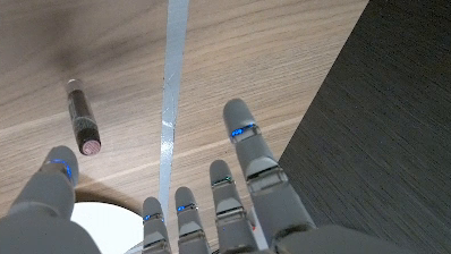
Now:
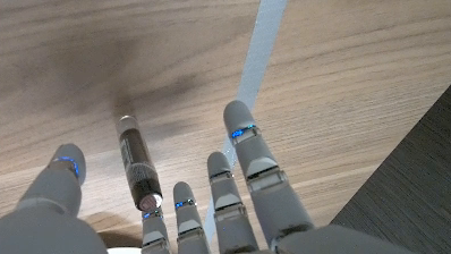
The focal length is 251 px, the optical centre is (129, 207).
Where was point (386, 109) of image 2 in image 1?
[297, 65]
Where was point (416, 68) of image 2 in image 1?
[313, 29]
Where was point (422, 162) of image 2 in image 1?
[367, 119]
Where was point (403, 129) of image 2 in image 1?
[315, 83]
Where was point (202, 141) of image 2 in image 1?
[143, 100]
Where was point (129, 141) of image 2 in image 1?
[75, 100]
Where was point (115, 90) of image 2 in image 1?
[58, 56]
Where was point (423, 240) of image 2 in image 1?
[366, 189]
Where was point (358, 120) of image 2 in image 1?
[275, 76]
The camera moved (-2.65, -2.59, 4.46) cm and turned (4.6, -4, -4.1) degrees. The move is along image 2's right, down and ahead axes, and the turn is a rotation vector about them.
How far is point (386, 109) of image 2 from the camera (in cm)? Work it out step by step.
Match in image 1: (297, 65)
Lens distortion: small, but non-square pixels can throw off triangulation
Estimated depth ≈ 24.9 cm
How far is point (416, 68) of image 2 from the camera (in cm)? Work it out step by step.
Match in image 1: (313, 29)
Lens distortion: small, but non-square pixels can throw off triangulation
Estimated depth ≈ 22.0 cm
